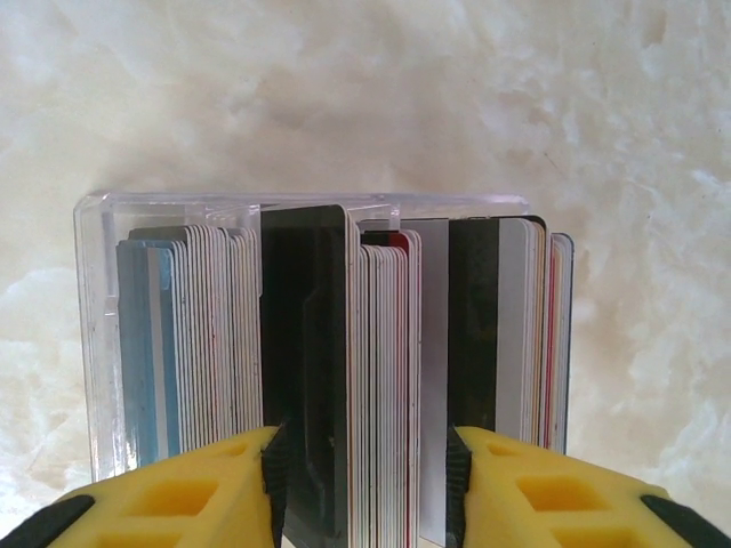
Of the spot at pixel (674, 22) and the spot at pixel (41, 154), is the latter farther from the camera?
no
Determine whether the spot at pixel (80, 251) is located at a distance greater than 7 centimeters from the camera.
yes
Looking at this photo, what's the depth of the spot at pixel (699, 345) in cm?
22.4 centimeters
